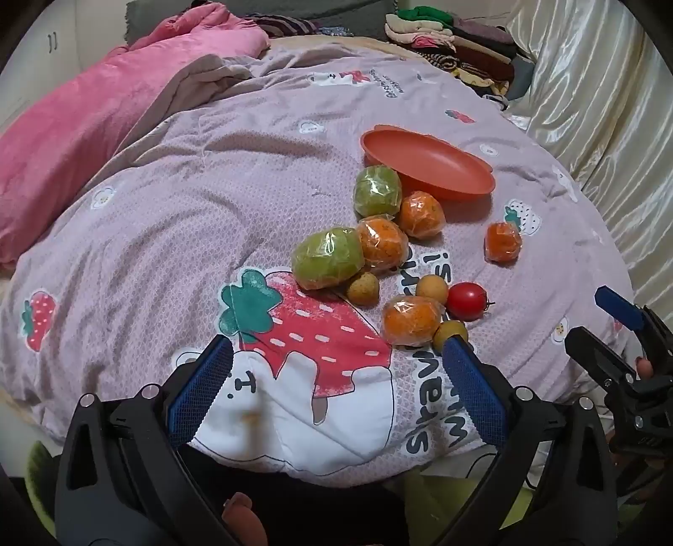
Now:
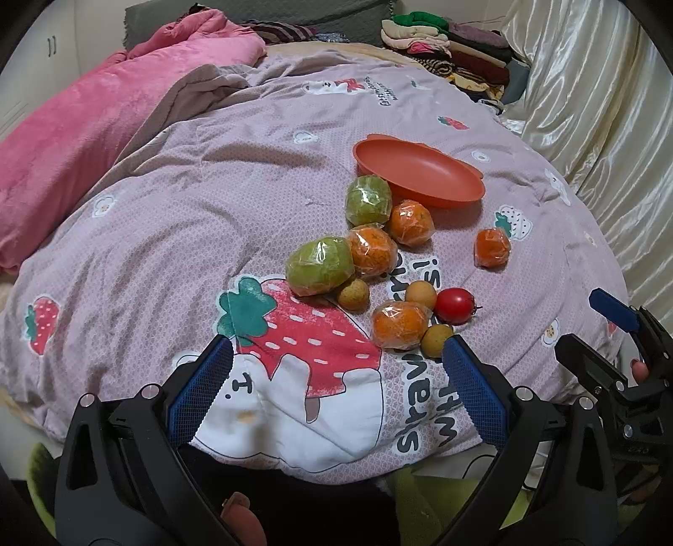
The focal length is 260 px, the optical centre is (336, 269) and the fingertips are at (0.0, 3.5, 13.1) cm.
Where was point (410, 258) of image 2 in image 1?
[421, 252]
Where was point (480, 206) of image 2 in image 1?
[490, 200]
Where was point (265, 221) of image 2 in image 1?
[270, 212]
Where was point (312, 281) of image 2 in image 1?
[321, 274]
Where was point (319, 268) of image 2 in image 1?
[329, 260]
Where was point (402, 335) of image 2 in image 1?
[414, 331]
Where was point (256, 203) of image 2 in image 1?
[260, 193]
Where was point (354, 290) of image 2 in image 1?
[364, 284]
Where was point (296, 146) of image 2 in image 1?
[302, 135]
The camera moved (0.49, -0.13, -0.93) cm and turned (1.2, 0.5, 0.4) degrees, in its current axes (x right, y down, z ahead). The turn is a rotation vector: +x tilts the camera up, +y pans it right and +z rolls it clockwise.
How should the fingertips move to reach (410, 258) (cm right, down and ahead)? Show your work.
Match in image 1: (421, 252)
Lens distortion: small
Corrected for the turn = (421, 252) rotated by (-1.2, -0.5, -0.4) degrees = (418, 257)
Disparity in x = 418 - 410 = 8 px, too small to triangulate
Estimated depth ~ 22.5 cm
Right of the camera ~ 6.6 cm
Down from the camera ~ -0.9 cm
Offset = (right, down, depth) - fingertips = (6.6, -0.9, 22.5) - (0.0, 3.5, 13.1) = (6.6, -4.4, 9.4) cm
If I closed now, would that point be between the fingertips? no
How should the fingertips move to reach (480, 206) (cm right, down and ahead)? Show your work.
Match in image 1: (490, 200)
Lens distortion: too large to triangulate
Estimated depth ~ 26.8 cm
Right of the camera ~ 17.1 cm
Down from the camera ~ -7.4 cm
Offset = (right, down, depth) - fingertips = (17.1, -7.4, 26.8) - (0.0, 3.5, 13.1) = (17.1, -10.9, 13.7) cm
If I closed now, would that point be between the fingertips? no
